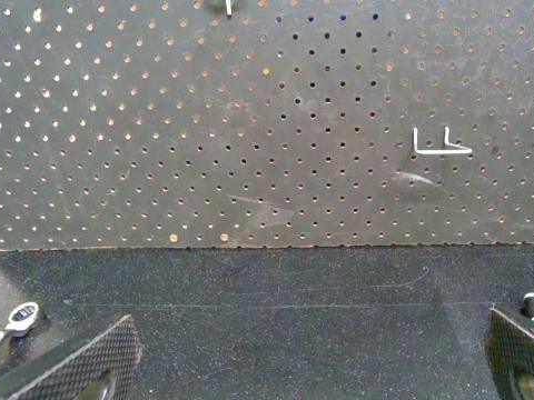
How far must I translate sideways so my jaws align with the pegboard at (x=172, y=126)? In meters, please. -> 0.131 meters left.
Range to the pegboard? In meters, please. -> 0.319 meters.
